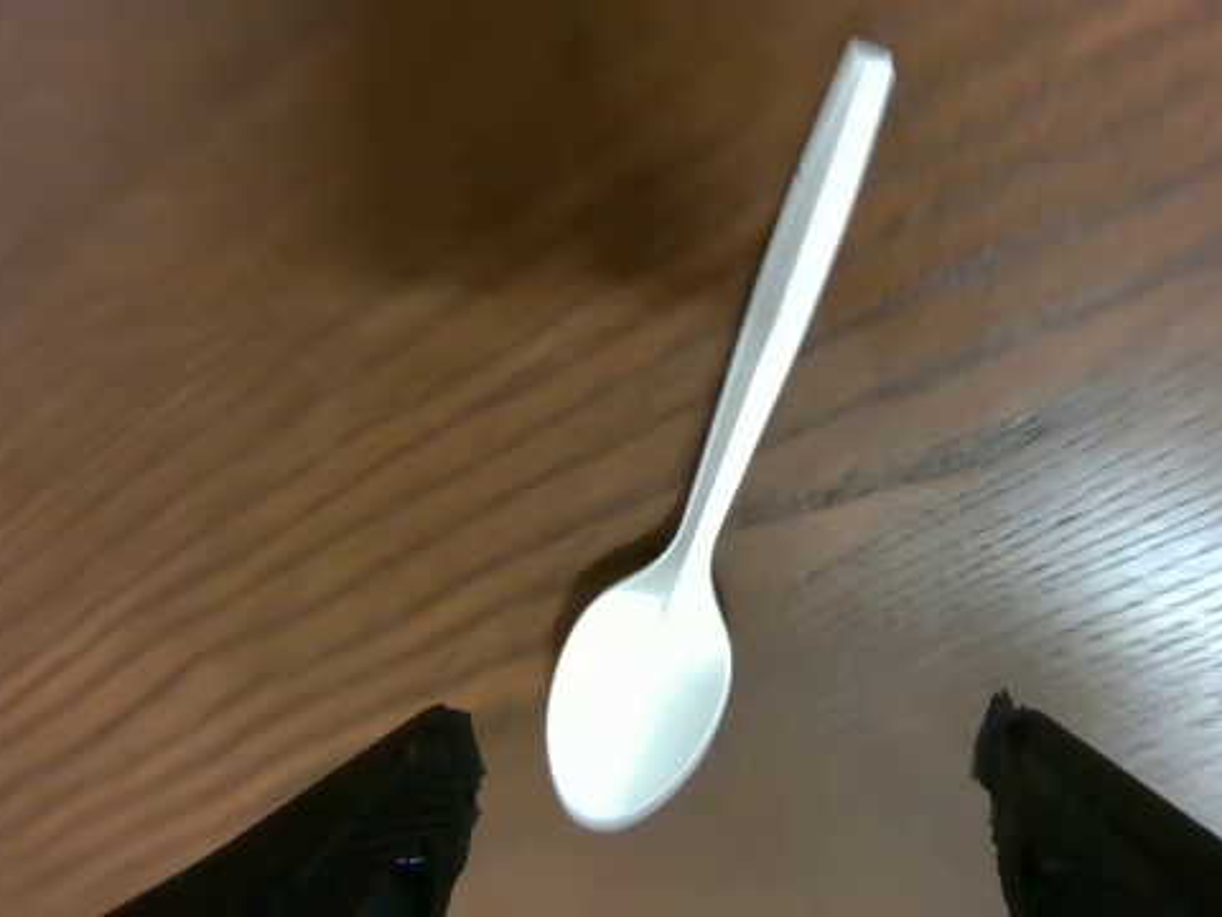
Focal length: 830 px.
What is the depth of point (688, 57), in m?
0.148
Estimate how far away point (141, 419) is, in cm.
18.7
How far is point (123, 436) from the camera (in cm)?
18.9
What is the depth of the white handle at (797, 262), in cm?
15.7
